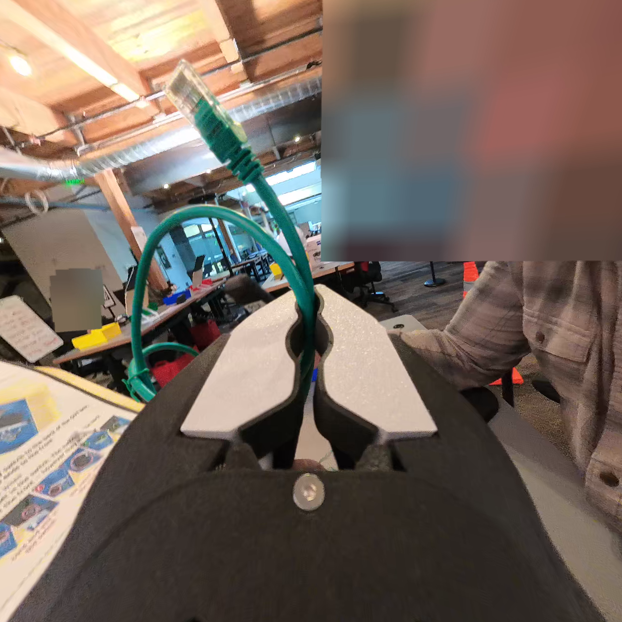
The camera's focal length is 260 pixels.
distant one of the surface at x=248, y=384, the surface at x=305, y=45: the surface at x=305, y=45
distant one of the surface at x=143, y=282, the surface at x=129, y=326: the surface at x=129, y=326
distant one of the surface at x=295, y=336, the surface at x=141, y=63: the surface at x=141, y=63
the surface at x=565, y=541 z-depth: 10.7 in
Euclidean the surface at x=129, y=326–the surface at x=141, y=63: 123.3 in
the surface at x=248, y=384–the surface at x=305, y=45 distance: 186.9 in
